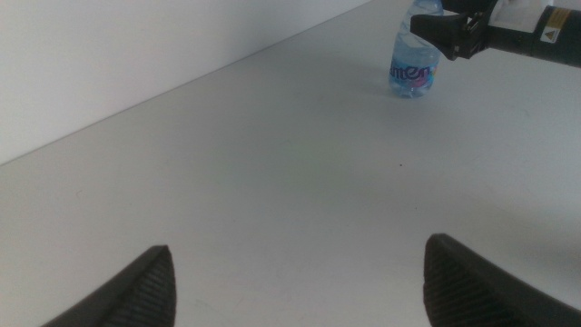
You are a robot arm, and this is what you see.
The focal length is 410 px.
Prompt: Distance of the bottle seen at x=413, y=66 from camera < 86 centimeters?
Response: yes

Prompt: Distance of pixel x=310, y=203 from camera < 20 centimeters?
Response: no

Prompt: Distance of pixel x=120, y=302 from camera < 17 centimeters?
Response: yes

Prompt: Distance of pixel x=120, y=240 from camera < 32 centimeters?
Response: no

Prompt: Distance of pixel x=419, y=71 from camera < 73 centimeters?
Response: yes

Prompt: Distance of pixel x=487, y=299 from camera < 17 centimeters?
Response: yes

